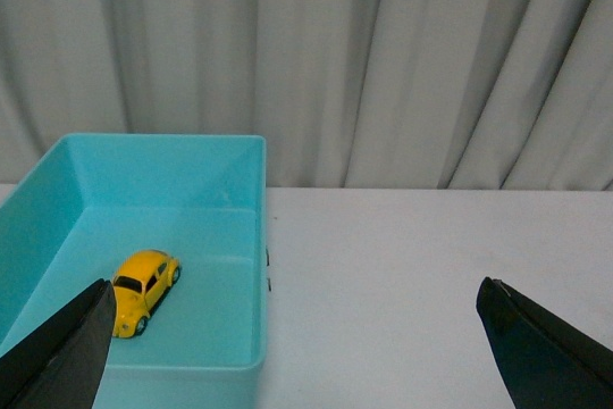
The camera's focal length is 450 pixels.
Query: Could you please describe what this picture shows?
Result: A yellow toy car sits inside a turquoise bin on a white surface in front of a pale grey curtain, with dark gripper fingers at the left and right edges.
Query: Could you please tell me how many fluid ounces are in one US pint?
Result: 16 fluid ounces
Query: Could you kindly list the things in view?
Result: There is a toy car, a bin, a white tabletop, a curtain and two dark gripper fingers.
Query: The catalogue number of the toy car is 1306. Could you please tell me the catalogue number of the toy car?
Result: The catalogue number of the toy car is 1306.
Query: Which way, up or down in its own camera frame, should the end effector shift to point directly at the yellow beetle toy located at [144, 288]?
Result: I'd say down.
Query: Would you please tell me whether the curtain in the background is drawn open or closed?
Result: Drawn closed
